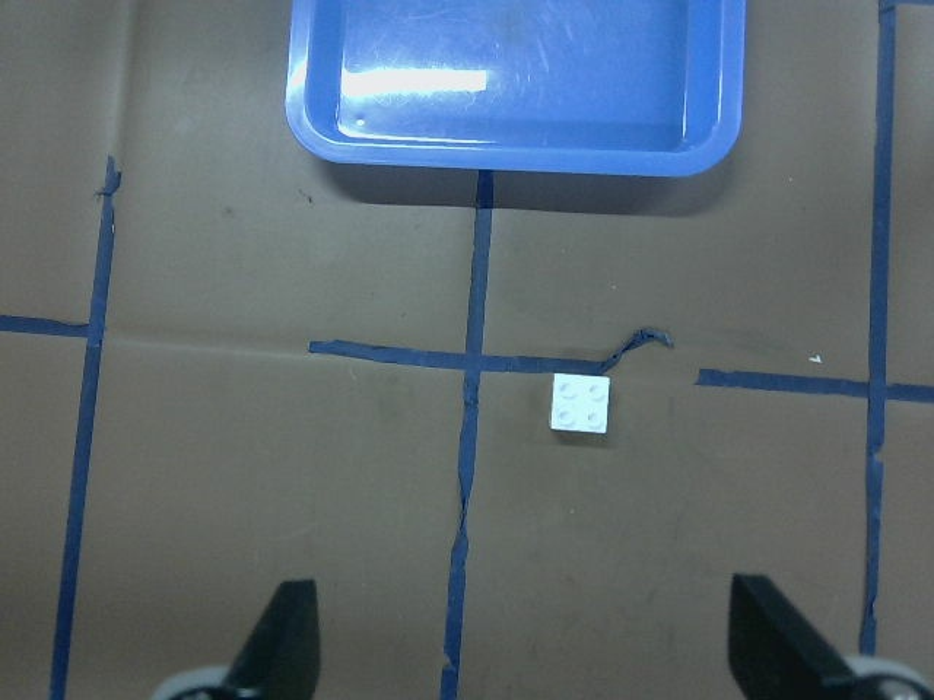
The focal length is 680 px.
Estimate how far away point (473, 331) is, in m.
0.42
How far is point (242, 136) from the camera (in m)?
0.43
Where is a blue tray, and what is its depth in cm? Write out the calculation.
Position in the image: (562, 86)
Endpoints: (286, 88), (740, 88)
Size in pixels = 740 − 286 = 454 px
Real size ≈ 26.2 cm
Distance = focal length × real size ÷ size in pixels = 680 × 26.2 ÷ 454 = 39.2 cm
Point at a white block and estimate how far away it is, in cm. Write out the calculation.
Position in the image: (578, 394)
Endpoints: (551, 401), (607, 405)
Size in pixels = √((607 − 551)² + (405 − 401)²) = 56 px
Real size ≈ 3.2 cm
Distance = focal length × real size ÷ size in pixels = 680 × 3.2 ÷ 56 = 38.9 cm
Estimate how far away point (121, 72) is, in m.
0.44
